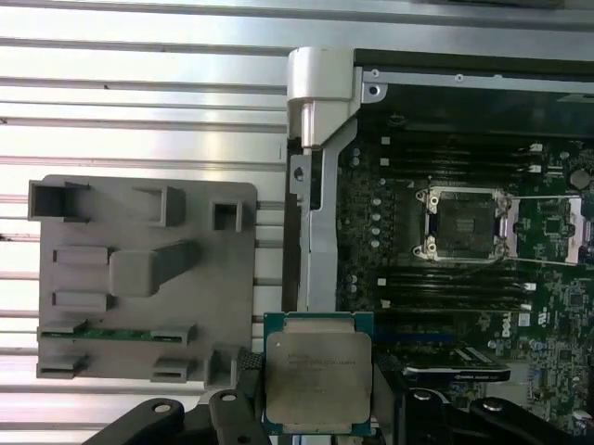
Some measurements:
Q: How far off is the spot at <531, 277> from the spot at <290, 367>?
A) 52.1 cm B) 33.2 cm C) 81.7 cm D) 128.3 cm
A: B)
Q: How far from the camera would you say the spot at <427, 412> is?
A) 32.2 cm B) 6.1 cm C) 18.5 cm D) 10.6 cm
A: D)
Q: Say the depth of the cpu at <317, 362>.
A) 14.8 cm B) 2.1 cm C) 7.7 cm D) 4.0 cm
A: A)
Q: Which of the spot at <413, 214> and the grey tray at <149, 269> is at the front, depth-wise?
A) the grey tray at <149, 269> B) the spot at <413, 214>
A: A)
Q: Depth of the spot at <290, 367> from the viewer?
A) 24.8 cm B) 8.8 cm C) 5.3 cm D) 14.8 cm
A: D)
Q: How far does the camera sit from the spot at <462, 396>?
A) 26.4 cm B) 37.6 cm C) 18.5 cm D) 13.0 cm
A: B)
